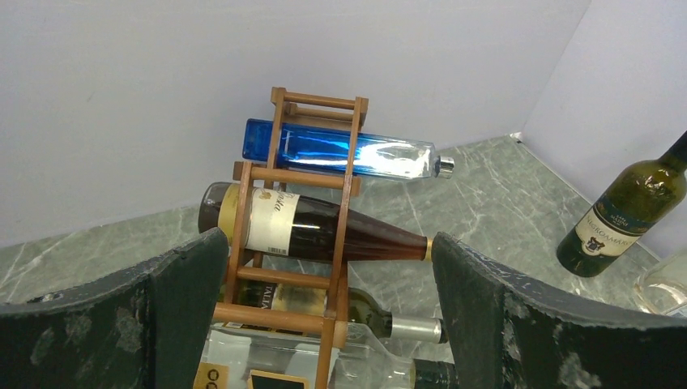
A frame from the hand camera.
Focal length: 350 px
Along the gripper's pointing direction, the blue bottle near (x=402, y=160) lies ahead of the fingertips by 283 mm.
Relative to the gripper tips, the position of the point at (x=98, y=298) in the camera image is lower.
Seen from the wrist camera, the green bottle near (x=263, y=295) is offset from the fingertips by 82 mm to the left.
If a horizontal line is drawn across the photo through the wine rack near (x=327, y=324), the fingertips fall above it.
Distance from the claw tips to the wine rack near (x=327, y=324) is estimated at 124 mm.
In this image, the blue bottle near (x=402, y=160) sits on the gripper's right.
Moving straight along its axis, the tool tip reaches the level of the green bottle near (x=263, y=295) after 78 mm.
